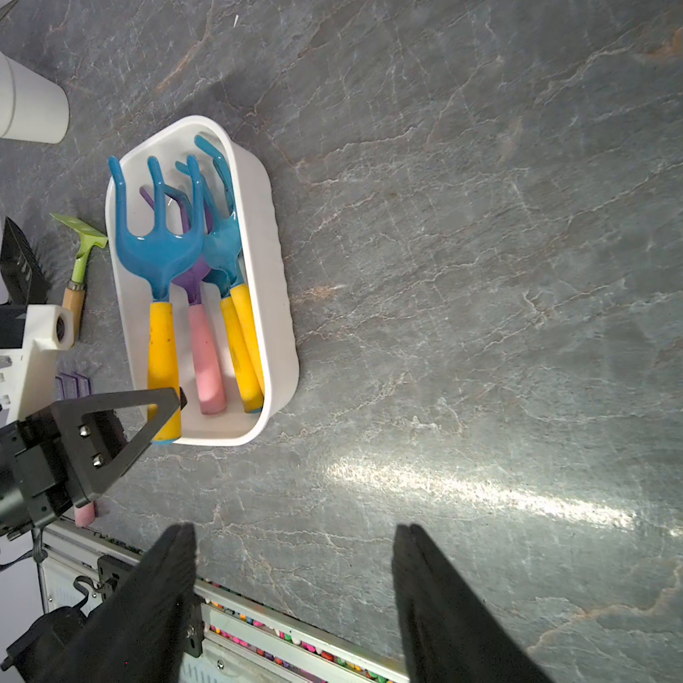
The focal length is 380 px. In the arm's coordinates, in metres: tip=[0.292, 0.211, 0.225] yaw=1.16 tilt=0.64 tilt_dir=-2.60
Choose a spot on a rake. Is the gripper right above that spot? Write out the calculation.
Rake: at (160, 278)
Going straight down, the gripper lands at: (446, 379)
Offset right in the image ≈ -0.199 m
Offset up in the image ≈ 0.067 m
Image right, in the arm's axes = (cos(yaw), sin(yaw)) = (cos(1.16), sin(1.16)) = (0.399, 0.917)
Image up, in the arm's axes = (-sin(yaw), cos(yaw)) = (-0.917, 0.399)
Move = offset right × image right + offset up × image up = -0.199 × (0.399, 0.917) + 0.067 × (-0.917, 0.399) = (-0.141, -0.156) m
Target = tip + move = (0.292, 0.211) + (-0.141, -0.156) = (0.151, 0.055) m
Distance to move = √((-0.141)² + (-0.156)²) = 0.210 m
Lined up (within 0.02 m)? 0.210 ≥ 0.02, so no
